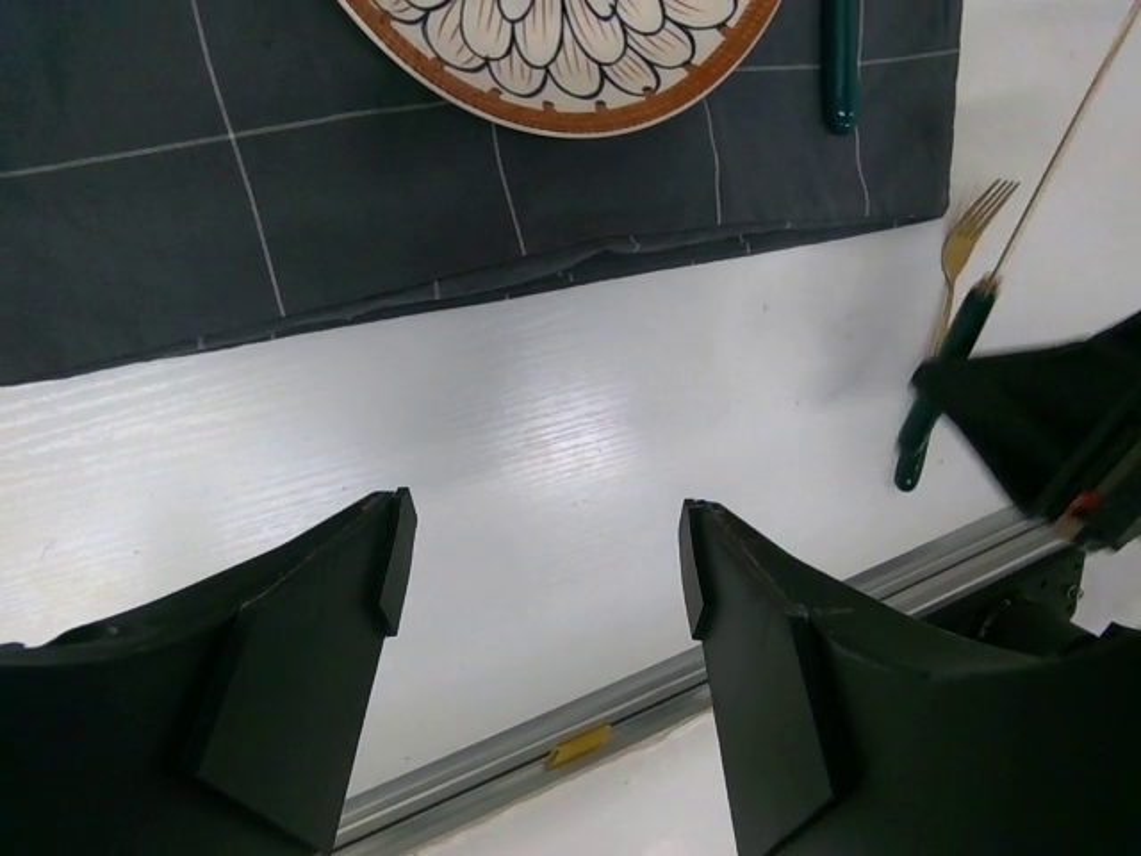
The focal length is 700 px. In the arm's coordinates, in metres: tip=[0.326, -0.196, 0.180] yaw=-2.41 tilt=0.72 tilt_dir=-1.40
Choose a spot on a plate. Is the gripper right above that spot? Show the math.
Plate: pixel (541, 66)
Going straight down, the gripper lands at: (389, 369)
Gap right in the image: about 0.061 m
Gap up in the image: about 0.117 m
Image right, in the arm's axes = (cos(yaw), sin(yaw)) = (cos(-2.41), sin(-2.41)) = (-0.744, -0.668)
Image up, in the arm's axes = (-sin(yaw), cos(yaw)) = (0.668, -0.744)
Move = gap right * image right + gap up * image up = 0.061 * (-0.744, -0.668) + 0.117 * (0.668, -0.744) = (0.033, -0.128) m
Goal = tip + move = (0.326, -0.196) + (0.033, -0.128) = (0.359, -0.324) m
Length of the move = sqrt(0.033^2 + (-0.128)^2) = 0.132 m
Lined up (within 0.02 m)? 0.132 >= 0.02, so no
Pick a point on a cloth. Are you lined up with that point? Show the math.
Cloth: pixel (227, 173)
Going straight down, the gripper lands at: (389, 369)
Gap right in the image: about -0.053 m
Gap up in the image: about 0.076 m
Image right, in the arm's axes = (cos(yaw), sin(yaw)) = (cos(-2.41), sin(-2.41)) = (-0.744, -0.668)
Image up, in the arm's axes = (-sin(yaw), cos(yaw)) = (0.668, -0.744)
Move = gap right * image right + gap up * image up = -0.053 * (-0.744, -0.668) + 0.076 * (0.668, -0.744) = (0.090, -0.021) m
Goal = tip + move = (0.326, -0.196) + (0.090, -0.021) = (0.416, -0.217) m
Length of the move = sqrt(0.090^2 + (-0.021)^2) = 0.092 m
Lined up (within 0.02 m)? 0.092 >= 0.02, so no
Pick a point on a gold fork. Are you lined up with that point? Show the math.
Gold fork: pixel (965, 236)
Going straight down, the gripper lands at: (389, 369)
Gap right in the image: about 0.336 m
Gap up in the image: about 0.055 m
Image right, in the arm's axes = (cos(yaw), sin(yaw)) = (cos(-2.41), sin(-2.41)) = (-0.744, -0.668)
Image up, in the arm's axes = (-sin(yaw), cos(yaw)) = (0.668, -0.744)
Move = gap right * image right + gap up * image up = 0.336 * (-0.744, -0.668) + 0.055 * (0.668, -0.744) = (-0.213, -0.265) m
Goal = tip + move = (0.326, -0.196) + (-0.213, -0.265) = (0.113, -0.461) m
Length of the move = sqrt((-0.213)^2 + (-0.265)^2) = 0.340 m
Lined up (within 0.02 m)? 0.340 >= 0.02, so no
